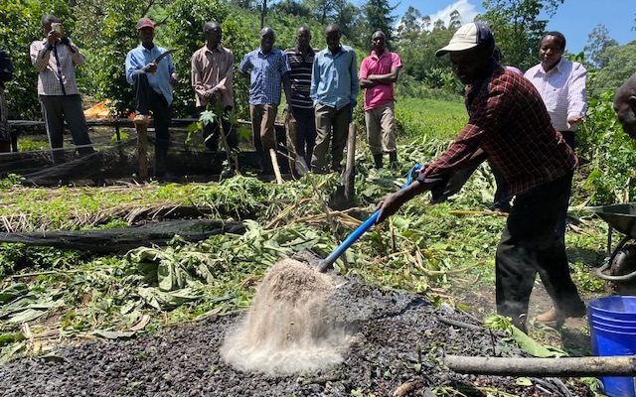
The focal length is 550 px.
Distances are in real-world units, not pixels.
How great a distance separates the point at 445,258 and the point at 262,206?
1.84 meters

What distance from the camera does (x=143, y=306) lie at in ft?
11.6

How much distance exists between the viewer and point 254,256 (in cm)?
416

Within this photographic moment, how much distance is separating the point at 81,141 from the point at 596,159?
20.5ft

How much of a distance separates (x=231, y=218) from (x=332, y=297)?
2168mm

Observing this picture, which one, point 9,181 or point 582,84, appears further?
point 9,181

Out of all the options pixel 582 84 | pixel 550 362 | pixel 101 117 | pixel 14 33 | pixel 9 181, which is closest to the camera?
pixel 550 362

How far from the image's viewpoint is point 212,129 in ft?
22.5

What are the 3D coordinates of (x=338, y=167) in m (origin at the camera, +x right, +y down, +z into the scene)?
(0.25, -0.39, 6.76)

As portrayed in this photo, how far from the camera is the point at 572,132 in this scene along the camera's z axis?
4.71 metres

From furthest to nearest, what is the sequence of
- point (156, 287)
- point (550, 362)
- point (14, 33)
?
point (14, 33) → point (156, 287) → point (550, 362)

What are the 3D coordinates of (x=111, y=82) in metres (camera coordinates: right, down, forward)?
(-3.52, -1.98, 9.35)

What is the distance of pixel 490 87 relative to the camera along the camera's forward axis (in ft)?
8.77

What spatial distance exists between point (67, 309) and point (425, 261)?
256cm

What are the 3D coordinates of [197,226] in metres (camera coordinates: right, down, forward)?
(-1.02, 0.24, 4.63)

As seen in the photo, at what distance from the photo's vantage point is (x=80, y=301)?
376 centimetres

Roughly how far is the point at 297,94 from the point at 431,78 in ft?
97.5

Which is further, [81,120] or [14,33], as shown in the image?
[14,33]

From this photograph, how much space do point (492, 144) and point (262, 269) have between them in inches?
76.4

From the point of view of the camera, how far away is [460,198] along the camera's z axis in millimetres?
6141

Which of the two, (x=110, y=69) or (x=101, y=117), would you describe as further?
(x=101, y=117)

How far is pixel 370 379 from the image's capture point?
257cm

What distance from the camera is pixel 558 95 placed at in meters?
4.68
